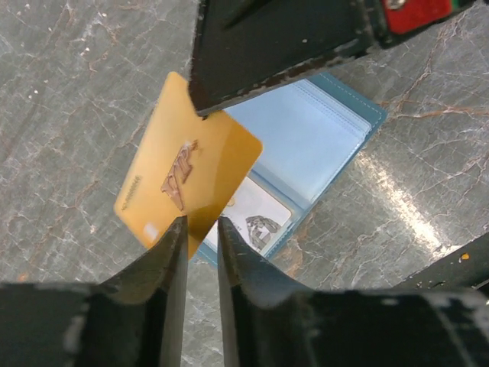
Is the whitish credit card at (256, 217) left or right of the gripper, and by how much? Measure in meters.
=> The left-right offset of the whitish credit card at (256, 217) with respect to the end effector is 0.037 meters to the right.
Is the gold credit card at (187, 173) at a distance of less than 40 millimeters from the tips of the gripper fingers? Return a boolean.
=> True
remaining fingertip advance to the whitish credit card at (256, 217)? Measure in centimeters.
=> The gripper's remaining advance to be level with the whitish credit card at (256, 217) is 5.1 centimeters.
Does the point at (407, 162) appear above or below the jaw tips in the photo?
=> The point at (407, 162) appears above the jaw tips in the photo.
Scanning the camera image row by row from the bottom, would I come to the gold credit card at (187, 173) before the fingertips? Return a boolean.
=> False.
